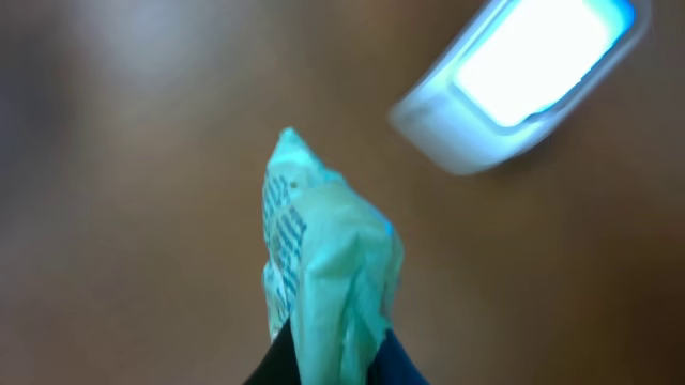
Estimate the camera's range to the spot at [37, 359]. [millimeters] Answer in JSON.
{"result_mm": 236}

At what distance from the camera does the spot at [364, 127] appear, in millimeters? Answer in JSON.
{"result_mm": 298}

How far is the spot at [561, 357] from me, looking through this camera, in millimeters? Answer in JSON.
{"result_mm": 341}

Find the distance between the spot at [307, 121] and the camera. [millimeters] Answer in JSON.
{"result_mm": 286}

